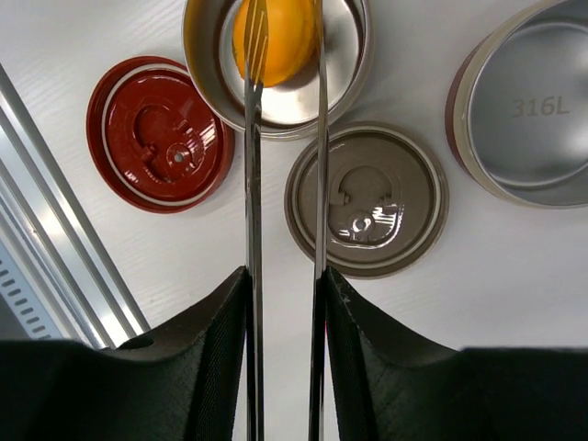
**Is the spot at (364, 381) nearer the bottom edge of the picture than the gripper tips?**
yes

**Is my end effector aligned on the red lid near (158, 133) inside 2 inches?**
no

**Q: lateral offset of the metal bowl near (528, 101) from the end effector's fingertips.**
right 6.1 inches

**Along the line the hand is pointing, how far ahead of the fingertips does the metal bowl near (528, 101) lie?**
5.0 inches

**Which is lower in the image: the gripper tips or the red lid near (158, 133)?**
the gripper tips

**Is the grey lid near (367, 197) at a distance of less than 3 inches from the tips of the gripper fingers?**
no

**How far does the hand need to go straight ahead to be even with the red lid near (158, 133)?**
6.1 inches

